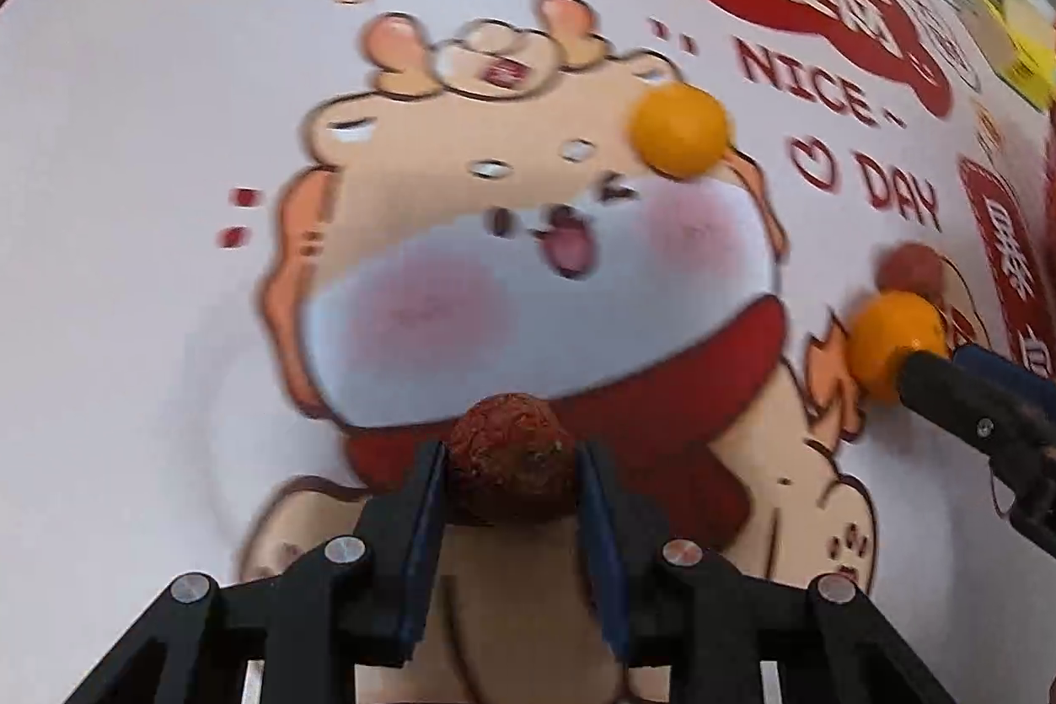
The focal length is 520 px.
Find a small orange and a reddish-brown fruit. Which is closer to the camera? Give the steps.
Small orange: at (678, 126), depth ≈ 14.7 cm
Reddish-brown fruit: at (509, 446), depth ≈ 11.0 cm
Compare the depths: 11.0 < 14.7
Closer to the camera: reddish-brown fruit
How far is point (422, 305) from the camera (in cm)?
14.3
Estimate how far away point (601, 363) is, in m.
0.145
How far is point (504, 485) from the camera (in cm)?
10.9
